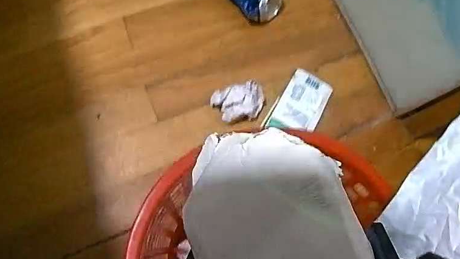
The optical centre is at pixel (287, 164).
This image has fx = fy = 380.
**Find the paper ball in the camera frame (x right, y down, z forward) and report its coordinates in millimeters.**
-72, -74, 567

**Where would the flat printed packet be in the camera's coordinate system (x right, y down, z forward)? Give x, y, z in millimeters.**
22, -71, 621

